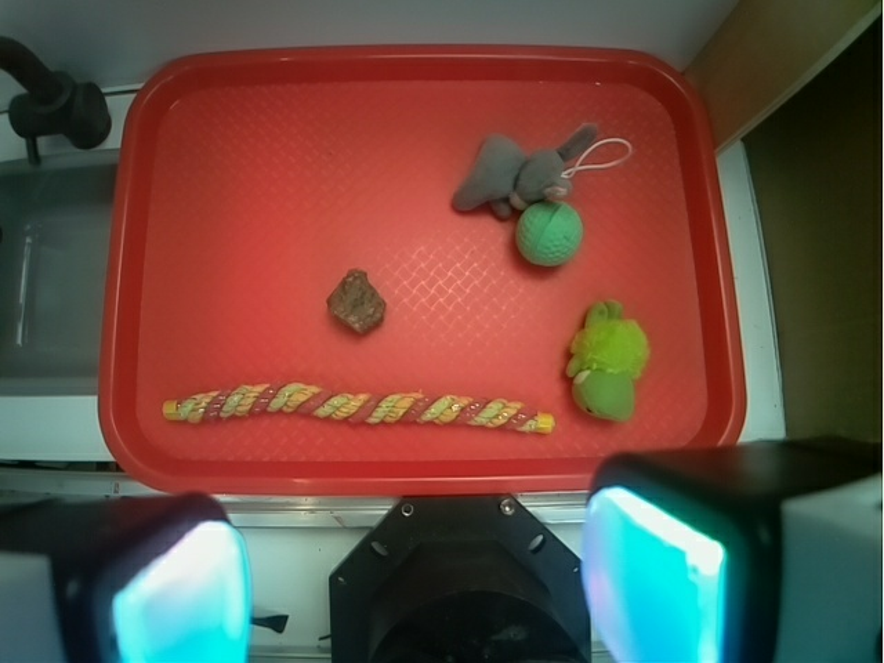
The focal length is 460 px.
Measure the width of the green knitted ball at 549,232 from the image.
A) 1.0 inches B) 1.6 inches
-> B
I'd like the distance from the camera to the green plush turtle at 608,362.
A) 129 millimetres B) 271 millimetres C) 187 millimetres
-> B
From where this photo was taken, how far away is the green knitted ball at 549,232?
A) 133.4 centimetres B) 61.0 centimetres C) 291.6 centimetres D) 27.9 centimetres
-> D
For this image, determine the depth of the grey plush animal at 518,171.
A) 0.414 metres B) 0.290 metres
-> B
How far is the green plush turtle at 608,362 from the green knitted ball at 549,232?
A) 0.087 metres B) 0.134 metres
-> A
